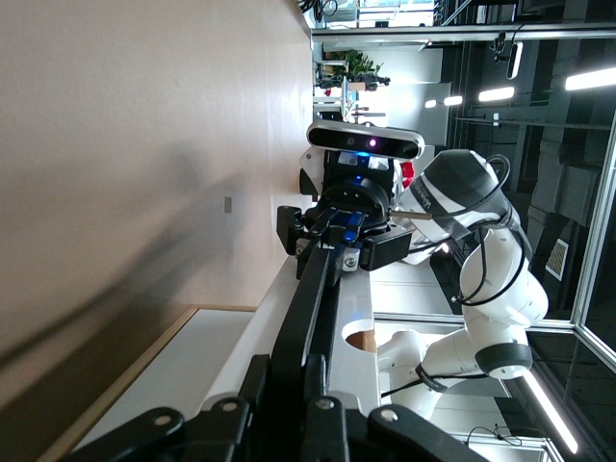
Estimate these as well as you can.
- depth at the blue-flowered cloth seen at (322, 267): Not in the image
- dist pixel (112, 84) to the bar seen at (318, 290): 222 millimetres
